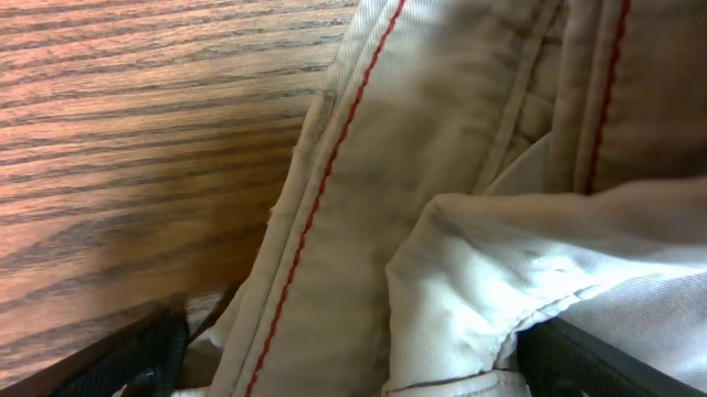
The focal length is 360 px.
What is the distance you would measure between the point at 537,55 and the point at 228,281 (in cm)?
10.3

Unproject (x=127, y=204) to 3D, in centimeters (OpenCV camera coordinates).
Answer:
(-5.9, 0.2, 9.4)

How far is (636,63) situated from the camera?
0.076m

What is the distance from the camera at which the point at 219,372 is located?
3.65 inches

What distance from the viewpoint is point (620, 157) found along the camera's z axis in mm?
79

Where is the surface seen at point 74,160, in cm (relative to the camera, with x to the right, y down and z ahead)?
(-7.1, -0.9, 9.2)

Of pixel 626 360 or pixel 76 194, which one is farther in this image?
pixel 76 194

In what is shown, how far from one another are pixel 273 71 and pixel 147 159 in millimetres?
40

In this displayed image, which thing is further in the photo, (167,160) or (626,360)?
(167,160)

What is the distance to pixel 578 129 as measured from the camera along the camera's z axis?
0.083 m

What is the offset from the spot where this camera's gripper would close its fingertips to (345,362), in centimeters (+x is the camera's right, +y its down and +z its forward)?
(-0.1, 0.9, 0.0)

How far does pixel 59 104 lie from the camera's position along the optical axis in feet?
0.294

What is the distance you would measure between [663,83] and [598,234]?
0.117ft

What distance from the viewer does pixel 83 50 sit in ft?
0.290

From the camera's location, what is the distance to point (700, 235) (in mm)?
64

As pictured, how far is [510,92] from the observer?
0.310 ft

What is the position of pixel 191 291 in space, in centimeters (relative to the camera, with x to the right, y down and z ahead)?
(-4.4, 2.6, 9.9)

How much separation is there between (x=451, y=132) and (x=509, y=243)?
33 mm

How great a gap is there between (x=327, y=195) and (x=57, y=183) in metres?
0.070

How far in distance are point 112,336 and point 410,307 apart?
0.063m

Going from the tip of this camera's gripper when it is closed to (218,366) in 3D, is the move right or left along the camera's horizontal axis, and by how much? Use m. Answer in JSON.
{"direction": "left", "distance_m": 0.035}

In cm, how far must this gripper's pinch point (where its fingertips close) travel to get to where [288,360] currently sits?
1.8

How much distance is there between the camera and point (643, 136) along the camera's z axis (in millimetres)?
77
